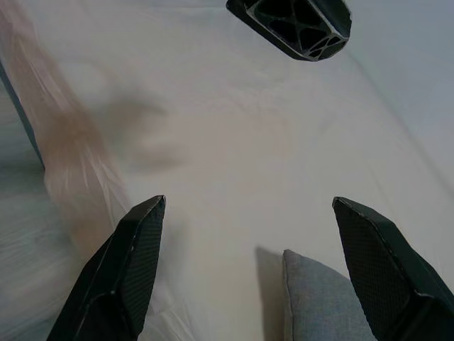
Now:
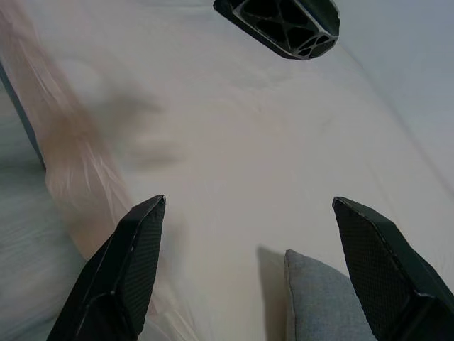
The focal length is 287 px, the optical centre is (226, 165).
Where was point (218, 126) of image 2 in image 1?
[217, 126]
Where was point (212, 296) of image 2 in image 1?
[210, 297]
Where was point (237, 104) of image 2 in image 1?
[236, 105]
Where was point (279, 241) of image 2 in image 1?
[277, 241]
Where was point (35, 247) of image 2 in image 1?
[34, 247]
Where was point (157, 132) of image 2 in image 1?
[156, 132]
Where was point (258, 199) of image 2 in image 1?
[257, 200]
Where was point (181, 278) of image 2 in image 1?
[180, 279]
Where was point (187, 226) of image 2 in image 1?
[186, 226]
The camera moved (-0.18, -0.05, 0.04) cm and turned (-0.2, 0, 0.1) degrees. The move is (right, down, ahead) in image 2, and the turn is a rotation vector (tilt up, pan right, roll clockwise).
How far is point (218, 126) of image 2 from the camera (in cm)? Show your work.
In image 1: (217, 126)
Lens distortion: small
Without the rotation = (217, 126) rotated by (0.2, 0, -0.1) degrees = (217, 125)
Parallax in x = 217 − 218 = -1 px, too small to triangulate
Depth by eye ≈ 42.2 cm
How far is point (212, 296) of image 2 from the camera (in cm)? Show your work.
In image 1: (210, 297)
Lens distortion: small
Without the rotation = (210, 297) rotated by (0.2, 0, -0.1) degrees = (210, 296)
Parallax in x = 210 − 212 = -2 px, too small to triangulate
Depth by eye ≈ 29.7 cm
